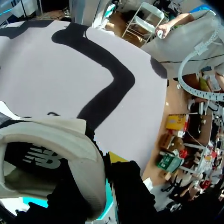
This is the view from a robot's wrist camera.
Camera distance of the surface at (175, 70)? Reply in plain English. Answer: 64.4 centimetres, roughly.
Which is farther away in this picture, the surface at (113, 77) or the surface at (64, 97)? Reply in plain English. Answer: It would be the surface at (113, 77).
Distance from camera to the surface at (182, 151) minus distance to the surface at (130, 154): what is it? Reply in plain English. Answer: My estimate is 103.2 centimetres.
